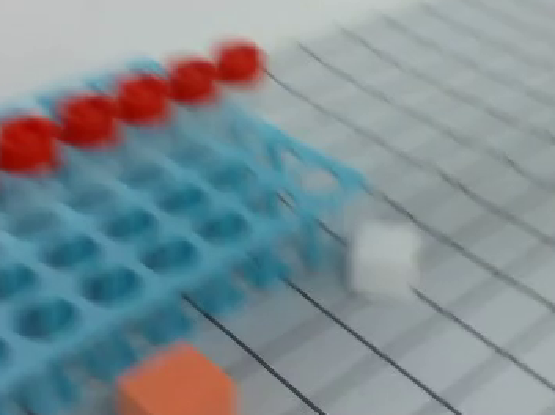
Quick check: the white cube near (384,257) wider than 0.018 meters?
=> yes
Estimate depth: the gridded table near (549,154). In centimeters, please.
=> The camera is 68.5 centimeters from the gridded table near (549,154).
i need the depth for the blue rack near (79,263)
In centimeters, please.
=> Depth: 46.9 centimeters.
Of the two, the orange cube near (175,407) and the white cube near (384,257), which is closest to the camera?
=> The orange cube is nearer the lens.
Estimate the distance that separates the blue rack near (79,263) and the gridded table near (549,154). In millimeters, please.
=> Looks like 347 millimeters.
